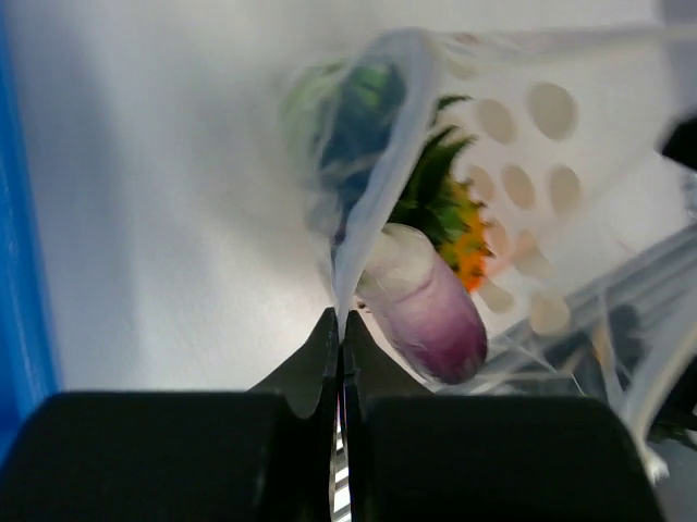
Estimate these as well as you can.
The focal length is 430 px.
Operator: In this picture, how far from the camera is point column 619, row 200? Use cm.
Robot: 50.8 cm
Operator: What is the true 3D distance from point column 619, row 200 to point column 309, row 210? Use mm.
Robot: 387 mm
